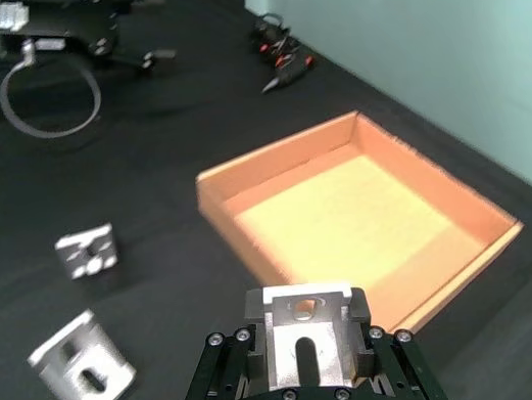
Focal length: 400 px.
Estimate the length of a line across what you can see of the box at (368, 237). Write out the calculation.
Actual size ≈ 20.5 cm
Edge pixels: (248, 154), (453, 295)
Apparent size = √((453 - 248)² + (295 - 154)²) = 249 px
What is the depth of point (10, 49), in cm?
35.7
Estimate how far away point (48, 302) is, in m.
0.290
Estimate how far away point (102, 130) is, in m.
0.444
